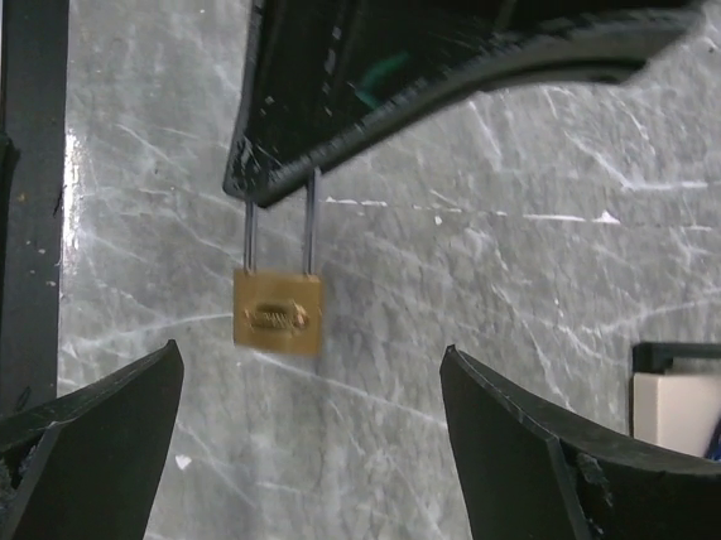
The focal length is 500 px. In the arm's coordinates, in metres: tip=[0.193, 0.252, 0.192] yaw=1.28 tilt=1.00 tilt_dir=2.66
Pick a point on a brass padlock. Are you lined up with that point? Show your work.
Brass padlock: at (275, 305)
Where the gripper would land if lowered straight down: (300, 360)
Offset right in the image ≈ -0.008 m
Offset up in the image ≈ 0.017 m
Image right, in the arm's axes = (cos(yaw), sin(yaw)) = (cos(1.28), sin(1.28)) = (0.287, 0.958)
Image up, in the arm's axes = (-sin(yaw), cos(yaw)) = (-0.958, 0.287)
Move = offset right * image right + offset up * image up = -0.008 * (0.287, 0.958) + 0.017 * (-0.958, 0.287) = (-0.019, -0.003) m
Target = tip + move = (0.193, 0.252) + (-0.019, -0.003) = (0.174, 0.249) m
Length of the move = sqrt((-0.019)^2 + (-0.003)^2) = 0.019 m
Lined up (within 0.02 m)? 0.019 < 0.02, so yes
